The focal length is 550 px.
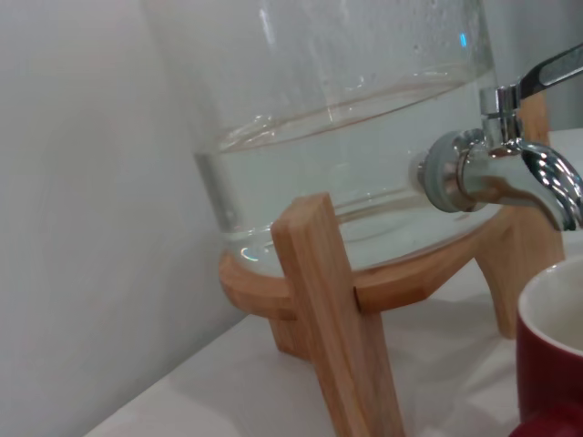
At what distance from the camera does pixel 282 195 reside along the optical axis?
0.743 feet

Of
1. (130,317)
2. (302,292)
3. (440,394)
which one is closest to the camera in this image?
(302,292)

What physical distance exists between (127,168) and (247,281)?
0.570 feet

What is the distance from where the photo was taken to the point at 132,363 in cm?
39.5

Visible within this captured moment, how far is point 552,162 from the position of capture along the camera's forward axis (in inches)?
7.56

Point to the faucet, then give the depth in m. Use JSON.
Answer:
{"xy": [496, 174], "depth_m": 0.200}

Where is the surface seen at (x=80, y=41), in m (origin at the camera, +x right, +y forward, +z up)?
(-0.131, 0.359, 0.115)

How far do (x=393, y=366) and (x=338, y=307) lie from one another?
0.156m

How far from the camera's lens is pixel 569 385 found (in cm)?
16.8

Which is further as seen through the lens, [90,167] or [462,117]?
[90,167]

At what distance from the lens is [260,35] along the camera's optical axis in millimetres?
224

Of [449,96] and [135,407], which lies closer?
[449,96]

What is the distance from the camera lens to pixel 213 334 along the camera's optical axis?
1.466 feet

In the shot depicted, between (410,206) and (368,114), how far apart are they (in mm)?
42

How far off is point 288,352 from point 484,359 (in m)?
0.129

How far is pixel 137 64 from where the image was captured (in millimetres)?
388

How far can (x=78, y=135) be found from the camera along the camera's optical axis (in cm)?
36.1

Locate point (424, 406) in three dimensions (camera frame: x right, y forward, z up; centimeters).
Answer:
(7.3, 29.4, -9.8)
